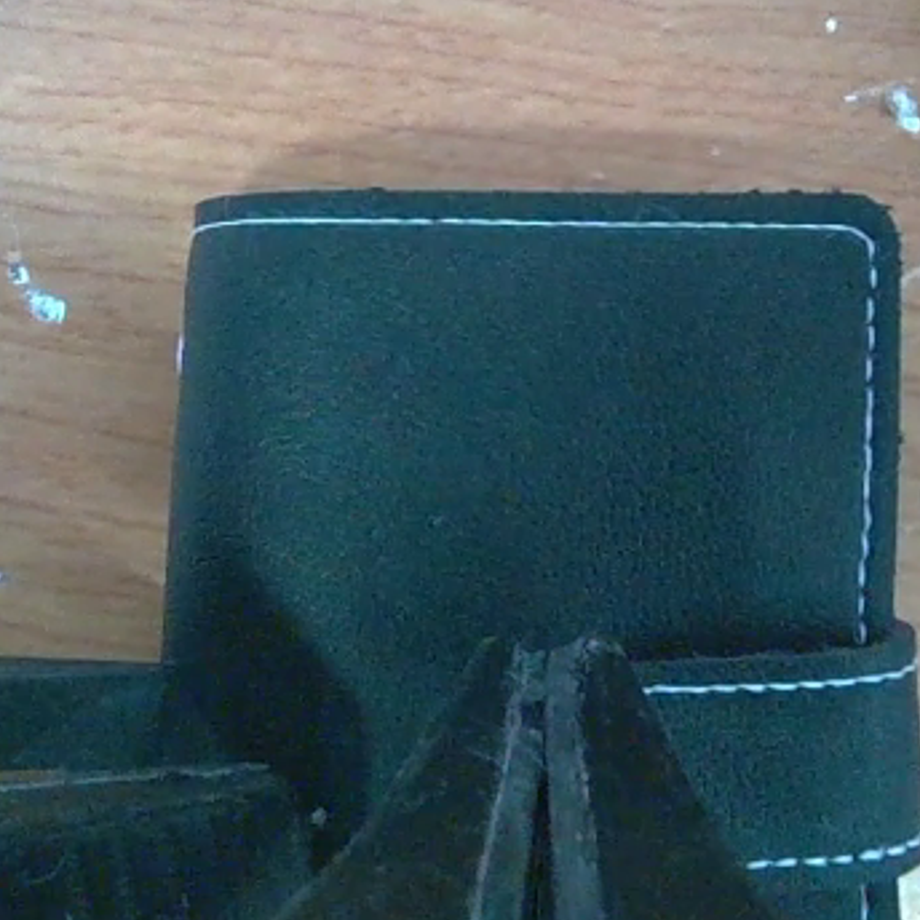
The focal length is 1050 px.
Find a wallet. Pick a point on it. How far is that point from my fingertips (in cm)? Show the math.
Where the fingertips would meet: pixel (558, 683), depth ≈ 9.6 cm
Wallet: pixel (528, 418), depth ≈ 10.5 cm
Ahead = object depth - fingertip depth = 10.5 - 9.6 = 0.9 cm
Right of the fingertips ≈ -0.3 cm
Down from the fingertips ≈ -2.3 cm
Total distance = √(ahead² + right² + down²) = √(0.9² + (-0.3)² + (-2.3)²) = 2.5 cm
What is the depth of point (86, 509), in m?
0.126
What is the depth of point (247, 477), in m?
0.109
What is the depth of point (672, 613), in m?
0.103
